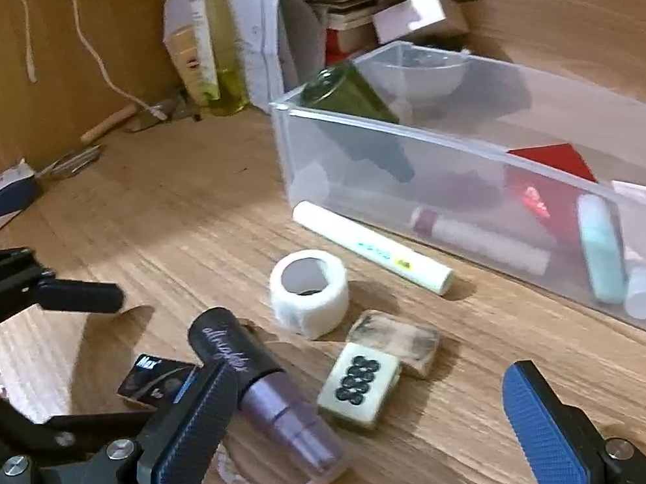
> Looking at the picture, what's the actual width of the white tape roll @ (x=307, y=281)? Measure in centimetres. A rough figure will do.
4 centimetres.
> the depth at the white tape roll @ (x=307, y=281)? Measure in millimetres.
202 millimetres.
